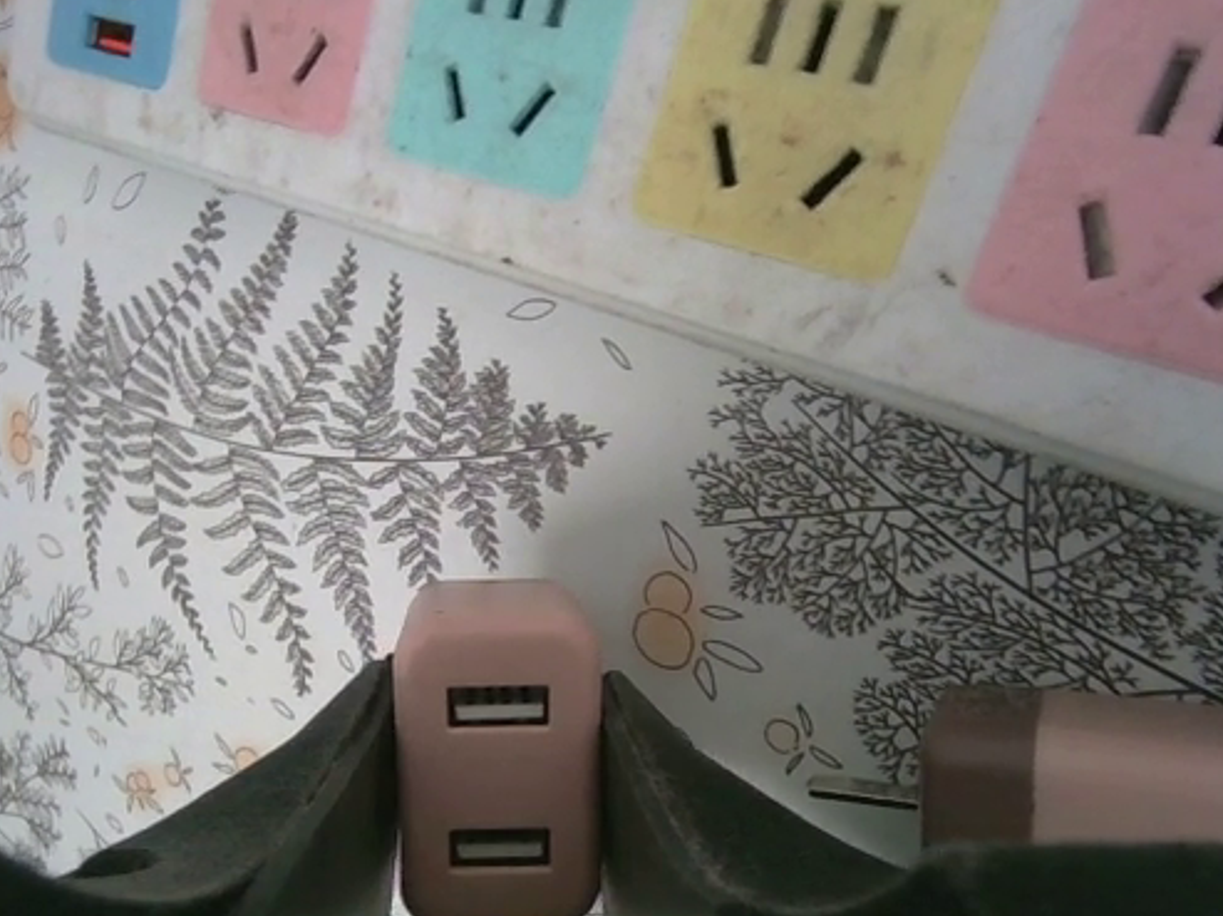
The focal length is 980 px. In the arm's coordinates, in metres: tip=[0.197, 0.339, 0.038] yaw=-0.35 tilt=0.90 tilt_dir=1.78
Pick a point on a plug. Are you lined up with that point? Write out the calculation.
Plug: pixel (499, 783)
Spot straight below the gripper: (584, 657)
Gap right in the picture ~ 0.016 m, after correcting for the viewing angle (in raw pixels, the point is left of the landing spot)
Gap up in the picture ~ -0.005 m
Picture right, in the arm's axes = (cos(yaw), sin(yaw)) = (cos(-0.35), sin(-0.35)) = (0.939, -0.343)
Picture up, in the arm's axes = (-sin(yaw), cos(yaw)) = (0.343, 0.939)
Move = gap right * picture right + gap up * picture up = 0.016 * (0.939, -0.343) + (-0.005) * (0.343, 0.939) = (0.013, -0.010) m
Goal = tip + move = (0.197, 0.339) + (0.013, -0.010) = (0.210, 0.329) m
Length of the move = sqrt(0.013**2 + (-0.010)**2) = 0.016 m
Lined up (within 0.02 m)? 0.016 < 0.02, so yes
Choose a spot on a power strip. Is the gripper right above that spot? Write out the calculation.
Power strip: pixel (814, 100)
Spot straight below the gripper: (584, 657)
Gap right in the picture ~ 0.047 m
Gap up in the picture ~ 0.077 m
Picture right, in the arm's axes = (cos(yaw), sin(yaw)) = (cos(-0.35), sin(-0.35)) = (0.939, -0.343)
Picture up, in the arm's axes = (-sin(yaw), cos(yaw)) = (0.343, 0.939)
Move = gap right * picture right + gap up * picture up = 0.047 * (0.939, -0.343) + 0.077 * (0.343, 0.939) = (0.071, 0.056) m
Goal = tip + move = (0.197, 0.339) + (0.071, 0.056) = (0.268, 0.395) m
Length of the move = sqrt(0.071**2 + 0.056**2) = 0.090 m
Lined up (within 0.02 m)? 0.090 >= 0.02, so no
